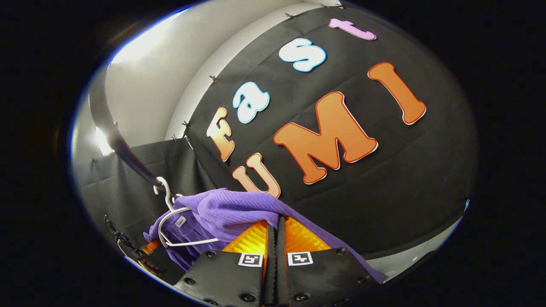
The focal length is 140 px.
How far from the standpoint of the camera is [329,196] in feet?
1.846

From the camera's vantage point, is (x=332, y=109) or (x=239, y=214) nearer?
(x=239, y=214)

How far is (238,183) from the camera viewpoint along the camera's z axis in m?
0.848

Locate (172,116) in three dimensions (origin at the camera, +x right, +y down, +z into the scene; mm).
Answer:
(-2152, -972, 2183)

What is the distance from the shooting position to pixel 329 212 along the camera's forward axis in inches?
22.81

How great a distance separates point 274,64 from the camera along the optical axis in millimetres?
567

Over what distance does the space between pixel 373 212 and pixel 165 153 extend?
1.463 m

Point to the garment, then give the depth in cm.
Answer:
[230, 211], 13.1 cm

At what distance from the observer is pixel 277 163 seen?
660 millimetres

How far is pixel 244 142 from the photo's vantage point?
0.752m

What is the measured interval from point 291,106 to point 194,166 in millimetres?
1018

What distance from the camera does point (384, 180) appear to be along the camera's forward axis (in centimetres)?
41.9

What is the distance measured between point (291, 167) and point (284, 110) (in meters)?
0.302

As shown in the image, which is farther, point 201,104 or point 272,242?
point 201,104

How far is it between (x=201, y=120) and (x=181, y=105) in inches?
68.27

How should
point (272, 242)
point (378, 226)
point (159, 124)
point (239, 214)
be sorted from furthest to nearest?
point (159, 124) > point (378, 226) > point (239, 214) > point (272, 242)

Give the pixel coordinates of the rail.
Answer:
(123, 149)

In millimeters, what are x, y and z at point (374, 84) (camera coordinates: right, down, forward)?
(389, -322, 347)

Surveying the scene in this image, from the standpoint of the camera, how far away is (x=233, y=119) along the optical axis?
2.559 feet
